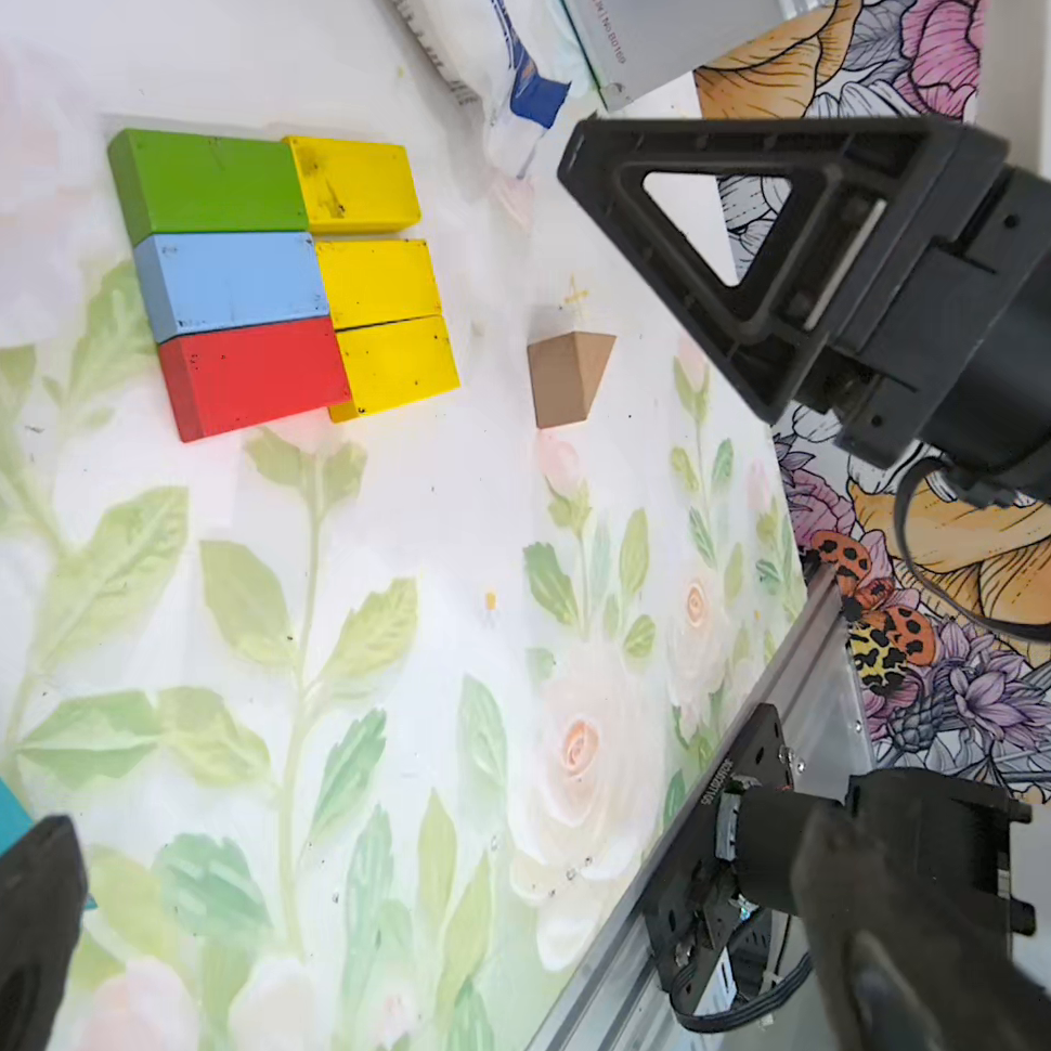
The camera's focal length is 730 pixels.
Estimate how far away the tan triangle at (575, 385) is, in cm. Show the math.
Physical size ≈ 4.1 cm
Opposite edges: (569, 332), (580, 421)
Size in pixels = √((580 - 569)² + (421 - 332)²) = 90 px
Depth = focal length · physical size / size in pixels = 730 · 4.1 / 90 = 33.3 cm
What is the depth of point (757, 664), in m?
0.533
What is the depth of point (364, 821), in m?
0.264
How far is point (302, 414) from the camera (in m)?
0.266
